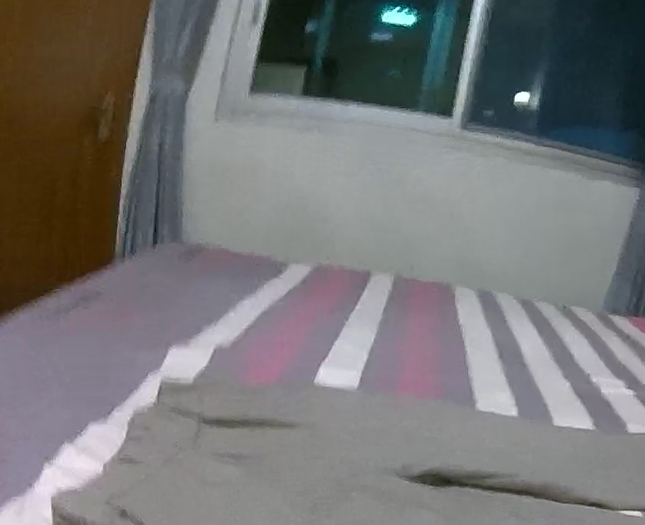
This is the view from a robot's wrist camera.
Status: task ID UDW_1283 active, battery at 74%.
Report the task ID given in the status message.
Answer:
UDW_1283
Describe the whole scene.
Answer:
A bed with a purple-grey, pink and white striped cover fills the lower part of the view, with a grey-green cloth item lying on it. Behind it is a pale wall with a window that looks dark outside, flanked by grey-blue curtains. A brown wooden door or panel stands on the left.
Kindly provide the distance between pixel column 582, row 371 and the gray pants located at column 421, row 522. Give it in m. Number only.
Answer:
0.62
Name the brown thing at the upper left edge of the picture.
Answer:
A wooden door or panel
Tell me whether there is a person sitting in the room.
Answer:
No, nobody is visible.
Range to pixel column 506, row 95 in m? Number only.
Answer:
2.33
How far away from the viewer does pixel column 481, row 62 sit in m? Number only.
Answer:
2.33
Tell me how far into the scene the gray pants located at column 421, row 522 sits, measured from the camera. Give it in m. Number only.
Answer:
0.48
